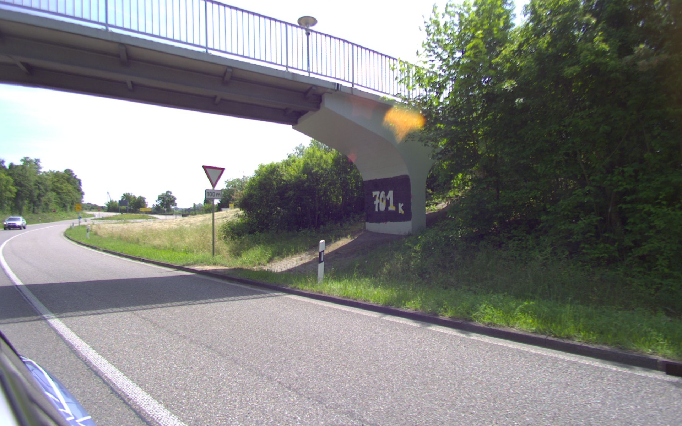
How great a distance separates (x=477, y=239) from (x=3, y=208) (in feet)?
278

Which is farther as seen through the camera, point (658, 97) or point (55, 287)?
point (55, 287)

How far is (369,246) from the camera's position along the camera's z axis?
37.2ft

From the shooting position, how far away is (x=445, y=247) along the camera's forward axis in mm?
9180

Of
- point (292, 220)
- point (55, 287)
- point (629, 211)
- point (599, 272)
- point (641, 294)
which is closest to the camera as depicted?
point (641, 294)

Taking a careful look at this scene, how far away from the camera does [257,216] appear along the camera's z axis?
647 inches

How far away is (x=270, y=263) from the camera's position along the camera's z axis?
491 inches

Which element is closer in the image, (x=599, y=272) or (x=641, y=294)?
(x=641, y=294)

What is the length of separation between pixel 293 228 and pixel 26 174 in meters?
83.7

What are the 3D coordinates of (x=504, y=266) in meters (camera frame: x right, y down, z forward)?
(3.55, 1.12, 7.45)

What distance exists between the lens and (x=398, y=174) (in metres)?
11.9

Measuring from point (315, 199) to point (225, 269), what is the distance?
5.97m

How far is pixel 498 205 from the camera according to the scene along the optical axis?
28.9 feet

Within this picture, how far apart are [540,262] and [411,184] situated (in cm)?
480

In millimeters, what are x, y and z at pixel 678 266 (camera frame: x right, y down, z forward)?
(6065, 940, 6272)

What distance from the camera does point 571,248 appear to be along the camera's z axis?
763cm

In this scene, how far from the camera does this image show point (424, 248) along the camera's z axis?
9345 mm

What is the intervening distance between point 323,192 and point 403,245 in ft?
17.4

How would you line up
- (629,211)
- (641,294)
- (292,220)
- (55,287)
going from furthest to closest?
(292,220)
(55,287)
(629,211)
(641,294)

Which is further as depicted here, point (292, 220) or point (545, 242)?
point (292, 220)

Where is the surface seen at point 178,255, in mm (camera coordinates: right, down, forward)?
(-6112, 1664, 13814)

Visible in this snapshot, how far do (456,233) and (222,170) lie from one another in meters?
8.00

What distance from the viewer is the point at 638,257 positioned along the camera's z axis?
6.82 meters
